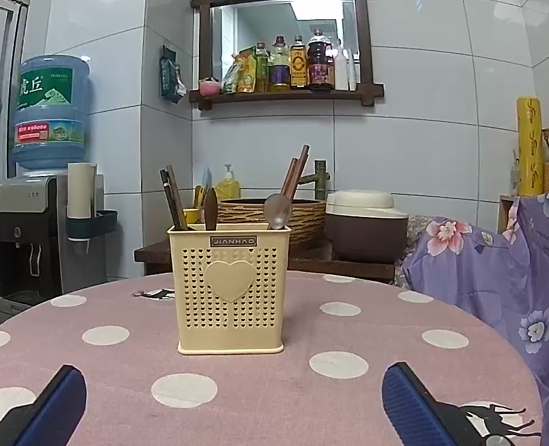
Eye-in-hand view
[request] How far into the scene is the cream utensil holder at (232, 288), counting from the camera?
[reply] 42.6 centimeters
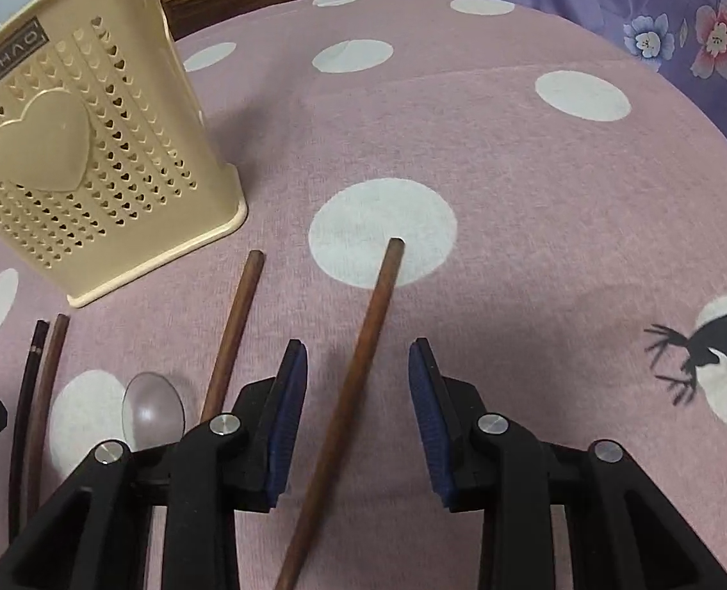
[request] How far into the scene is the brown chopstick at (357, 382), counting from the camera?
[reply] 15.0 centimeters
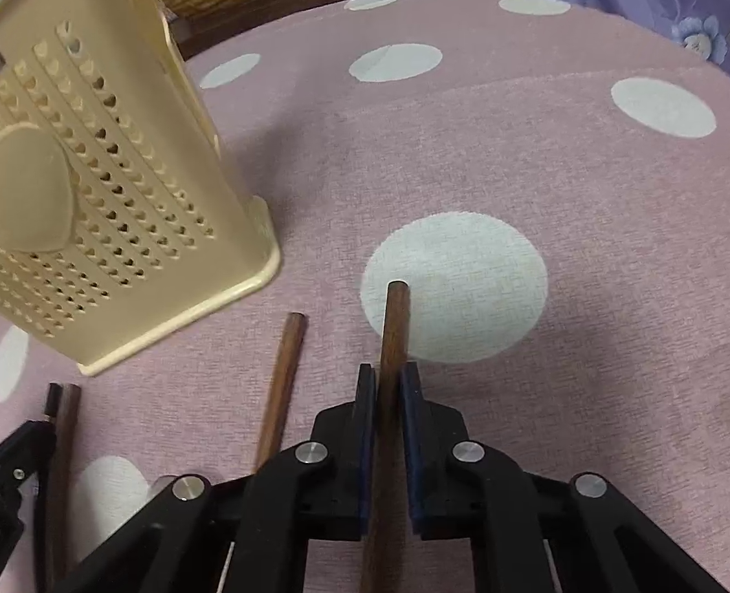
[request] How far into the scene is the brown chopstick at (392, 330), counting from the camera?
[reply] 13.8 centimeters
